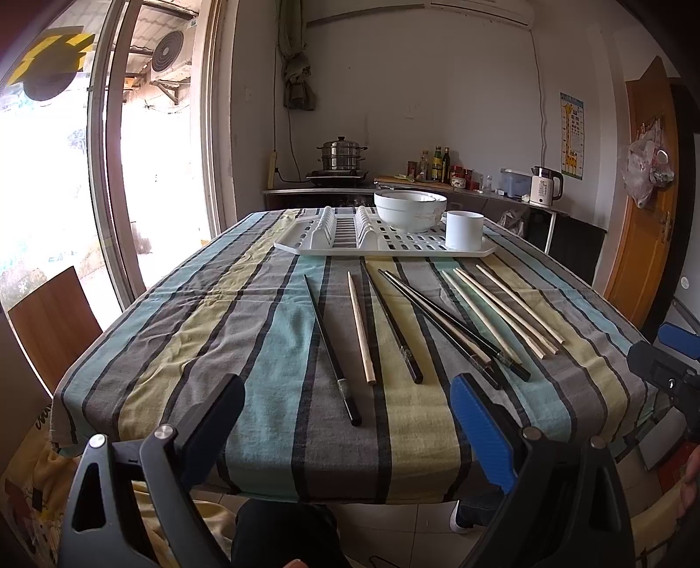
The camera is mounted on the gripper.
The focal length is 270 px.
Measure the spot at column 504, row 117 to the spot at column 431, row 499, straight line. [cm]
210 centimeters

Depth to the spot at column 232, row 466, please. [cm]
13 centimeters

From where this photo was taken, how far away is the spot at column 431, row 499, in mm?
136 millimeters

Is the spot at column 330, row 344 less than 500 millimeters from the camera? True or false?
true

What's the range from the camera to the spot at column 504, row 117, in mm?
1299 millimeters

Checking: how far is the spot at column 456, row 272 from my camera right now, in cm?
36 centimeters

